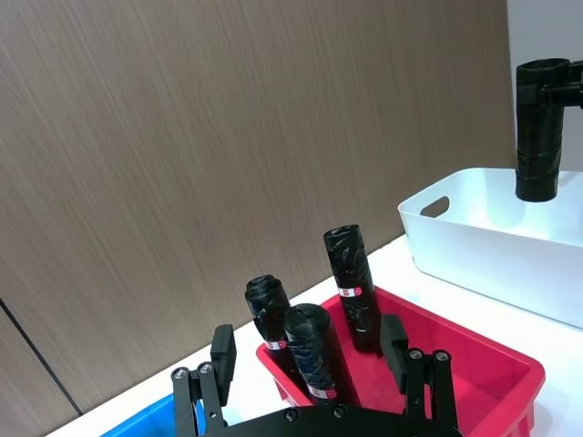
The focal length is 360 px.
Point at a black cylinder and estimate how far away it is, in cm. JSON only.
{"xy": [344, 245], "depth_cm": 42.4}
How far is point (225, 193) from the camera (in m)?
0.557
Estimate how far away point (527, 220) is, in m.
0.590
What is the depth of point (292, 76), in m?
0.571
